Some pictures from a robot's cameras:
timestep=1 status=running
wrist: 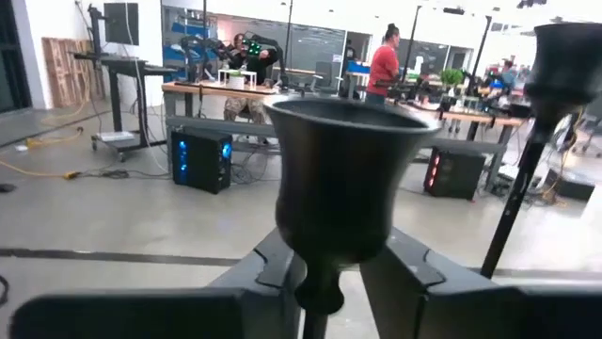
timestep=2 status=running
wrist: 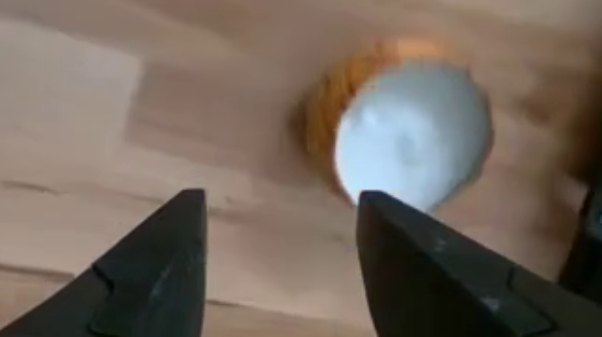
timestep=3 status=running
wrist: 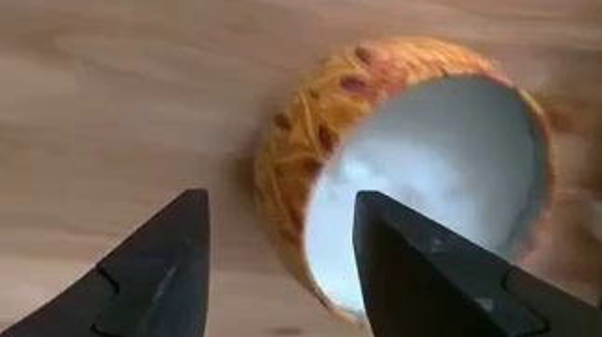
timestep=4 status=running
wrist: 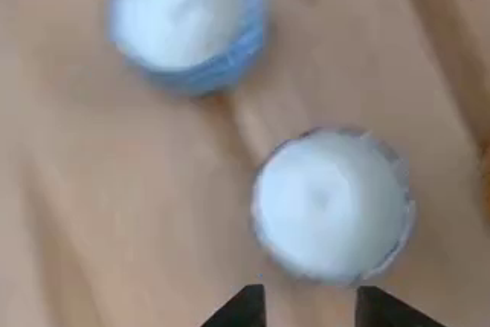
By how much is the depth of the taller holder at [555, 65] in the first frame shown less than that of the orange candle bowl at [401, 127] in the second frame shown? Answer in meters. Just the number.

0.094

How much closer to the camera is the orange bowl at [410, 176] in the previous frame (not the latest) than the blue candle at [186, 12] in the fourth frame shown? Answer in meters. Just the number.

0.058

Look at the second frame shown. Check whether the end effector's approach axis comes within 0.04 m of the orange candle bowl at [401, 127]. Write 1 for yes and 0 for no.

0

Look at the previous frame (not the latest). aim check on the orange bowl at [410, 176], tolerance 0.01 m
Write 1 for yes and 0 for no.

0

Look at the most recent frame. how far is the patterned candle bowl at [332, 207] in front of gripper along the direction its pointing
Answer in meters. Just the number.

0.077

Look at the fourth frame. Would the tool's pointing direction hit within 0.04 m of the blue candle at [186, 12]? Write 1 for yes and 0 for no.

0

